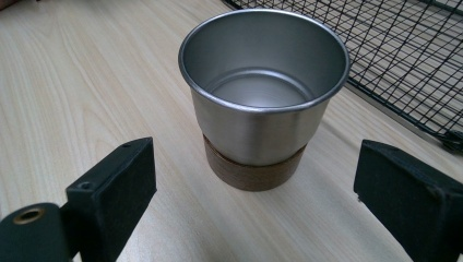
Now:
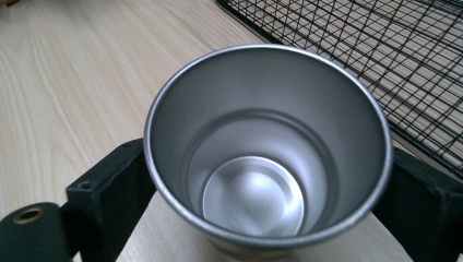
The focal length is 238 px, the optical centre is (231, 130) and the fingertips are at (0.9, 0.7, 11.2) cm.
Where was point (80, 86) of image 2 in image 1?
[104, 64]
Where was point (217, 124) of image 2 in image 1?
[226, 79]
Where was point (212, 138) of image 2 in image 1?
[221, 87]
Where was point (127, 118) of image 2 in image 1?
[146, 88]
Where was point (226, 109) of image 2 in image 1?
[233, 66]
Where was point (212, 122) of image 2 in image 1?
[221, 76]
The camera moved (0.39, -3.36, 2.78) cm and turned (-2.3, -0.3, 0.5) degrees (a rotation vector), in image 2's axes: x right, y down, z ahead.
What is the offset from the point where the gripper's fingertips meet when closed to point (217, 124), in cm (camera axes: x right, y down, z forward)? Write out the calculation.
In image 1: (226, 79)
Lens distortion: small
With the camera's turn undone = (226, 79) rotated by (2.3, 0.3, -0.5) degrees = (227, 69)
Shift in y = 69 - 124 = -55 px
Pixels from centre = 69 - 130 = -61 px
Depth = (focal length * move down - pixels from centre * move ahead) / shift = (238 * (-3.36) - (-61) * 2.78) / (-55) = (-799.68 - (-169.58)) / (-55) = -630.1 / (-55) = 11.5 cm
Right of the camera = (x - centre x) * depth / focal length = (217 - 231) * 11.5 / 238 = -0.7 cm
Down from the camera = (y - centre y) * depth / focal length = (124 - 130) * 11.5 / 238 = -0.3 cm
Offset = (right, down, depth) - fingertips = (-0.7, -0.3, 11.5) - (0.9, 0.7, 11.2) = (-1.6, -1.0, 0.3) cm
Would the fingertips close on that exact spot? maybe
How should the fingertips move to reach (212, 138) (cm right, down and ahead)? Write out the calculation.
In image 1: (221, 87)
Lens distortion: small
With the camera's turn undone = (221, 87) rotated by (2.3, 0.3, -0.5) degrees = (222, 77)
Shift in y = 77 - 138 = -61 px
Pixels from centre = 77 - 130 = -53 px
Depth = (focal length * move down - pixels from centre * move ahead) / shift = (238 * (-3.36) - (-53) * 2.78) / (-61) = (-799.68 - (-147.34)) / (-61) = -652.34 / (-61) = 10.7 cm
Right of the camera = (x - centre x) * depth / focal length = (212 - 231) * 10.7 / 238 = -0.9 cm
Down from the camera = (y - centre y) * depth / focal length = (138 - 130) * 10.7 / 238 = 0.4 cm
Offset = (right, down, depth) - fingertips = (-0.9, 0.4, 10.7) - (0.9, 0.7, 11.2) = (-1.8, -0.3, -0.5) cm
Would the fingertips close on that exact spot? yes
